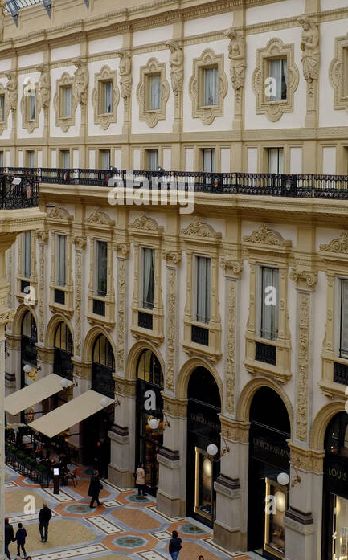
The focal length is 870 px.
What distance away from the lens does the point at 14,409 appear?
3646 centimetres

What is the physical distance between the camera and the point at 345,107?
25247 mm

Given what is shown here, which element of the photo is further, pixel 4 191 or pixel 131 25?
pixel 131 25

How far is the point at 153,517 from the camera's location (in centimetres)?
3208

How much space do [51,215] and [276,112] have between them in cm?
1476

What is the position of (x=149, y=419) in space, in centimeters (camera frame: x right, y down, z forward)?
(-94, 524, 3294)

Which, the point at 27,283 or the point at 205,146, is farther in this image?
the point at 27,283

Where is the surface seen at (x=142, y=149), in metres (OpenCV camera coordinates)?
(-1.26, -5.22, 34.48)

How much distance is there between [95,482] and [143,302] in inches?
273

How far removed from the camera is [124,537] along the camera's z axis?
30105 mm

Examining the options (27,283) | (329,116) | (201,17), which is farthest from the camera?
(27,283)

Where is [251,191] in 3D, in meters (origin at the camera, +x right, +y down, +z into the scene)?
(2.48, -2.85, 27.81)

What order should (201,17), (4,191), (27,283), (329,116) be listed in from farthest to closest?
1. (27,283)
2. (201,17)
3. (329,116)
4. (4,191)

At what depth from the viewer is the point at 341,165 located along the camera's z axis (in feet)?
83.8

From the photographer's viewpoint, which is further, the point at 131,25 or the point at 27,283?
the point at 27,283

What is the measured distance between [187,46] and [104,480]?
17.8m

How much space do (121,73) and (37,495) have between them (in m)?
17.2

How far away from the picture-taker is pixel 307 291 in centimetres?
2599

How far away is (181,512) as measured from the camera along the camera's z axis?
3198 cm

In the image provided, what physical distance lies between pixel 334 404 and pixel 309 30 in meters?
11.2

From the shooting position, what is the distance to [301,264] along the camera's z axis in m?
26.2

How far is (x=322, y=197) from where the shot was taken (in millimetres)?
25273

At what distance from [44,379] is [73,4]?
1771cm
